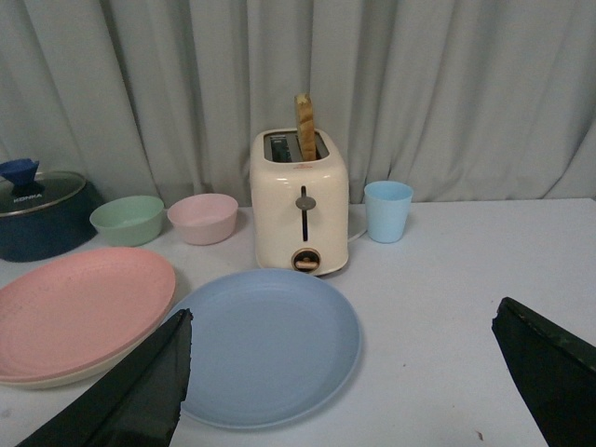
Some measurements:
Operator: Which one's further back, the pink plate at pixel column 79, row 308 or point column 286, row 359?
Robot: Probably the pink plate at pixel column 79, row 308.
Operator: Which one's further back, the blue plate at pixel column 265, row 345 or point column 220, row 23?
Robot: Probably point column 220, row 23.
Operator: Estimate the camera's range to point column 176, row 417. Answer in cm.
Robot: It's about 8.9 cm away.
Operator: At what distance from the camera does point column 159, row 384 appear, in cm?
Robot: It's roughly 8.0 cm from the lens.
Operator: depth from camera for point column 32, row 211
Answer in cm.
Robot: 55.2 cm or so.
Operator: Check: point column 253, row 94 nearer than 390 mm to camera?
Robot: No
